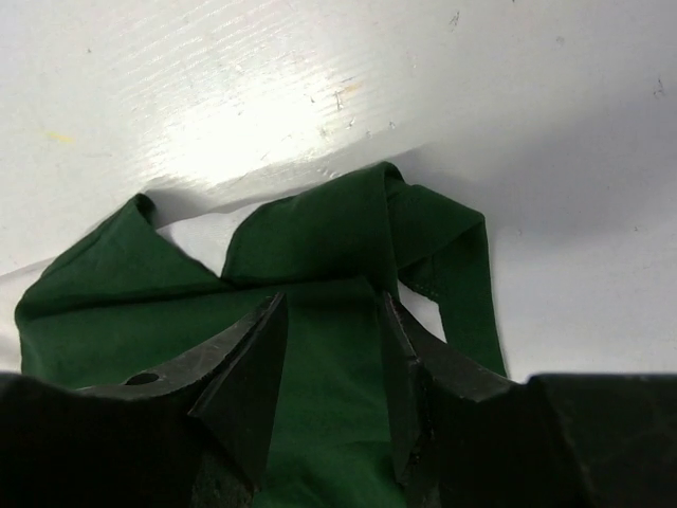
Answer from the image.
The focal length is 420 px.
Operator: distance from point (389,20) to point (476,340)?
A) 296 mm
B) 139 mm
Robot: B
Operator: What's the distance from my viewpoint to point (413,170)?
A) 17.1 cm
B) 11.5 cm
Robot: A
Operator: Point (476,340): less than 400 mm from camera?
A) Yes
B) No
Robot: A
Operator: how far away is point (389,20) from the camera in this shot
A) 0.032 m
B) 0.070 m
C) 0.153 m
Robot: C
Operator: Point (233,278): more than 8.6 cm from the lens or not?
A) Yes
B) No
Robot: A
